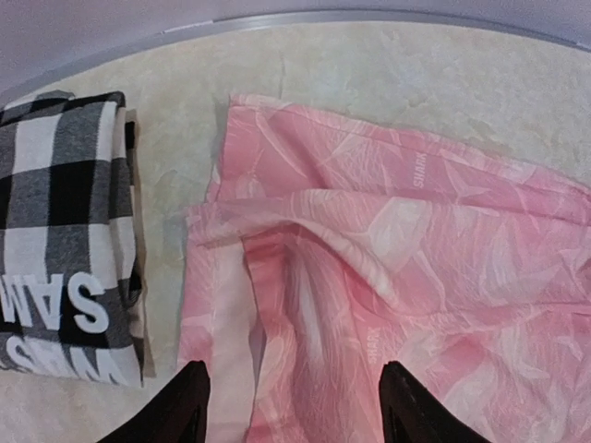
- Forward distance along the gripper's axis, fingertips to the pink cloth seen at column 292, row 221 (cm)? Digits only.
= 11.0
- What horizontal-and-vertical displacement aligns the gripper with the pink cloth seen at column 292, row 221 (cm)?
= 0.1 to the left, 0.4 up
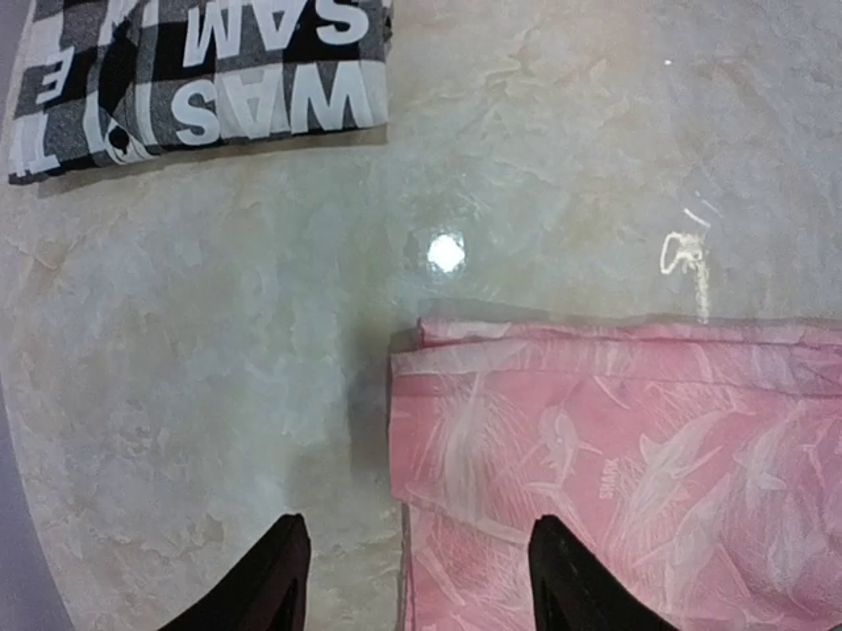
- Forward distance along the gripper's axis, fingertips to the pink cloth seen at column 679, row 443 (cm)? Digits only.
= 11.0
